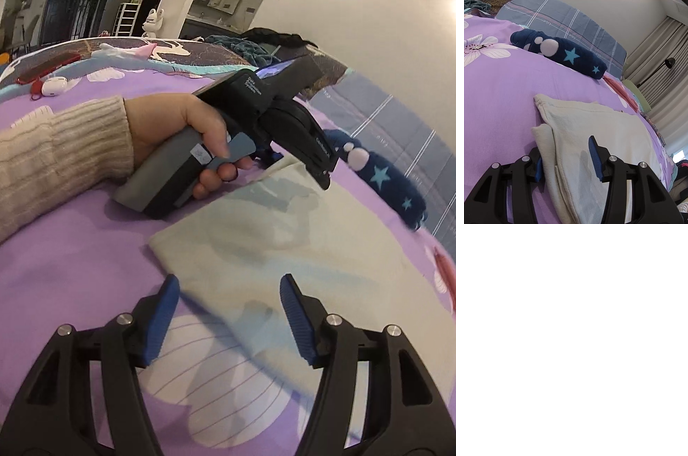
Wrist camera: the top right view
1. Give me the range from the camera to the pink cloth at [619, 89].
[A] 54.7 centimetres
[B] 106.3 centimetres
[A]
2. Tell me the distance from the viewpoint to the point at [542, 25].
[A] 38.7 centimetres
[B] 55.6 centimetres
[B]
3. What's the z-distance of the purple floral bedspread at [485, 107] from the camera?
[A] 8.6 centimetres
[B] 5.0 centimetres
[A]
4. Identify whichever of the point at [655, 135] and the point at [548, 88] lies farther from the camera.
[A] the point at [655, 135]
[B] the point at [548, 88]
[A]
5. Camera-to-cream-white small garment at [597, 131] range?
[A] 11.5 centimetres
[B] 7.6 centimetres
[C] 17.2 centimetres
[C]
